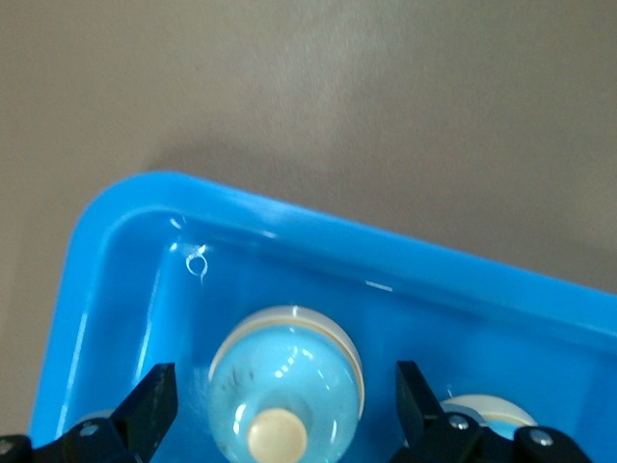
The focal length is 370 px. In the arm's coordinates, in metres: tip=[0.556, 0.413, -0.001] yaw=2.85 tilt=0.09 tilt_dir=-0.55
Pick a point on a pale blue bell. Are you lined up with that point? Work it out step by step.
Pale blue bell: at (286, 386)
Spot straight below the gripper: (286, 368)
Error right in the picture ≈ 0.007 m
Error up in the picture ≈ 0.016 m (as if seen from straight overhead; perspective puts the point's pixel below the landing spot)
Picture right, in the arm's axes = (cos(yaw), sin(yaw)) = (cos(2.85), sin(2.85)) = (-0.958, 0.287)
Picture up, in the arm's axes = (-sin(yaw), cos(yaw)) = (-0.287, -0.958)
Move = error right × picture right + error up × picture up = 0.007 × (-0.958, 0.287) + 0.016 × (-0.287, -0.958) = (-0.011, -0.013) m
Target = tip + move = (0.556, 0.413) + (-0.011, -0.013) = (0.545, 0.400) m
Distance to move = √((-0.011)² + (-0.013)²) = 0.017 m
Lined up (within 0.02 m)? 0.017 < 0.02, so yes
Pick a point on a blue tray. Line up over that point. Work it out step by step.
Blue tray: at (116, 221)
Spot straight below the gripper: (286, 368)
Error right in the picture ≈ -0.055 m
Error up in the picture ≈ 0.068 m
Picture right, in the arm's axes = (cos(yaw), sin(yaw)) = (cos(2.85), sin(2.85)) = (-0.958, 0.287)
Picture up, in the arm's axes = (-sin(yaw), cos(yaw)) = (-0.287, -0.958)
Move = error right × picture right + error up × picture up = -0.055 × (-0.958, 0.287) + 0.068 × (-0.287, -0.958) = (0.033, -0.081) m
Target = tip + move = (0.556, 0.413) + (0.033, -0.081) = (0.589, 0.332) m
Distance to move = √(0.033² + (-0.081)²) = 0.087 m
Lined up already (within 0.02 m)? 0.087 ≥ 0.02, so no
